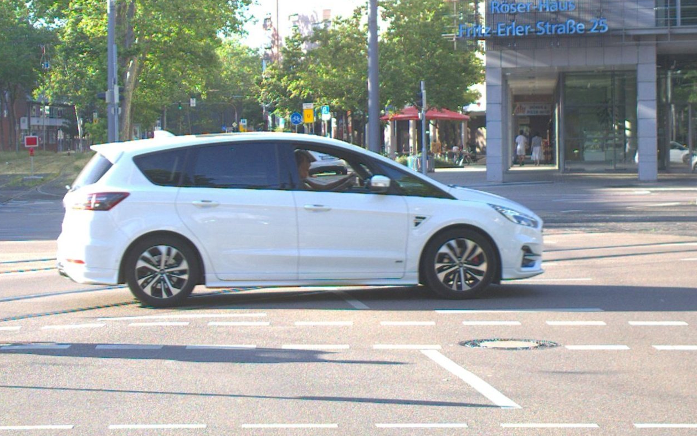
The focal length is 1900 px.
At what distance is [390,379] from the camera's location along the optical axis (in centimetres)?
1248

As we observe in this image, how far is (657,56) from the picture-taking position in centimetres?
6291

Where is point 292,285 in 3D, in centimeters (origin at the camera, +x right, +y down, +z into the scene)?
(-53, 64, 1804)

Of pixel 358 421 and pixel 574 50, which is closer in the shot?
pixel 358 421

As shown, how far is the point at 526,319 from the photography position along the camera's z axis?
1657 cm

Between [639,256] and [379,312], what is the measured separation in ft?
28.4

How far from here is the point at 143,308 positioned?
1799cm

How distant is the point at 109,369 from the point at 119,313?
449cm

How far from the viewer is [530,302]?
18225 mm

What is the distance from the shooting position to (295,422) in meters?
10.6

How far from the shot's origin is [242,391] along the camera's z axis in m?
11.8

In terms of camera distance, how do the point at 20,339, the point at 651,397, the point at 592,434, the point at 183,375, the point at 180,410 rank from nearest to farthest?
the point at 592,434, the point at 180,410, the point at 651,397, the point at 183,375, the point at 20,339

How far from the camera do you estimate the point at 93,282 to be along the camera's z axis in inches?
701

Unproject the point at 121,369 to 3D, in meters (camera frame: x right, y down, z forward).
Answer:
(-1.55, 1.03, 12.98)

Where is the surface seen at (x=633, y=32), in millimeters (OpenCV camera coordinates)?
(9300, -6025, 62273)

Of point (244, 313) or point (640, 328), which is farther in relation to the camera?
point (244, 313)

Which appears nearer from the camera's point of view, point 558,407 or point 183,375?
point 558,407

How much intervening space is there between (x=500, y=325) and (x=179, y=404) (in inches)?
210

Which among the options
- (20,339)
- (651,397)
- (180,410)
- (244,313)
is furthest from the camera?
(244,313)

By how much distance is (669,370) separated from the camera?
13099 mm

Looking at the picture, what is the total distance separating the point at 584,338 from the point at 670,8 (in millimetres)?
49093

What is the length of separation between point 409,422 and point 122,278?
766 centimetres

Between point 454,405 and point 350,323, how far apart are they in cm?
485
